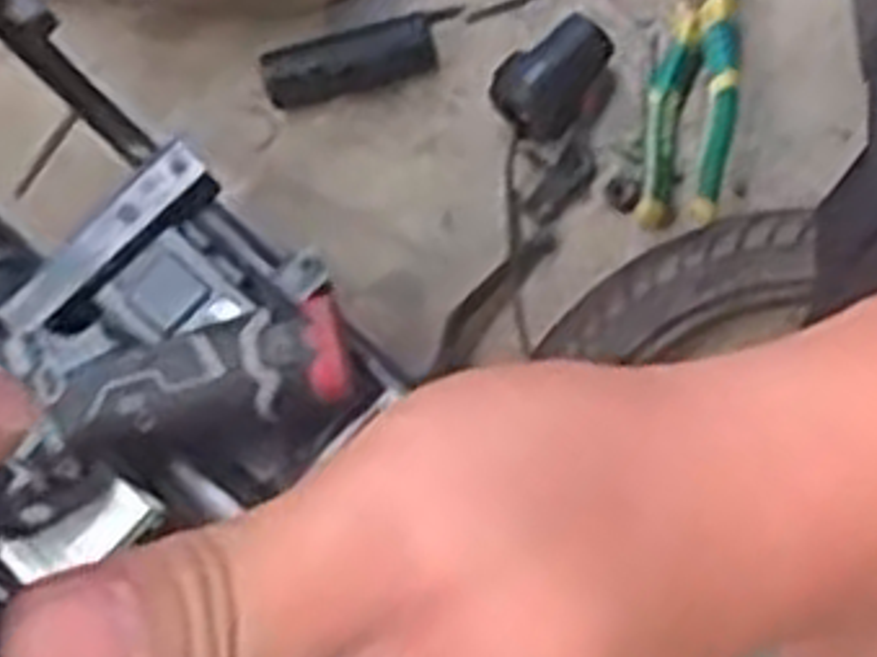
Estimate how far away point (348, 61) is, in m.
0.940
